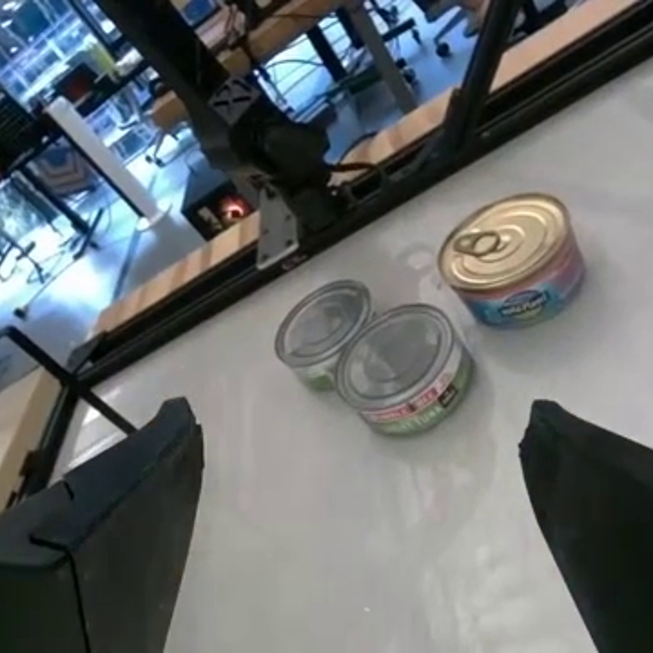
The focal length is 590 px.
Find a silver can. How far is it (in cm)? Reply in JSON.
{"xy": [327, 318], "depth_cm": 44.5}
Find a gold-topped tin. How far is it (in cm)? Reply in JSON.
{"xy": [508, 238], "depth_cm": 37.5}
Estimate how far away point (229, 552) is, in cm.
39.0
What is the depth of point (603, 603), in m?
0.082
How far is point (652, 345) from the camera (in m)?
0.313
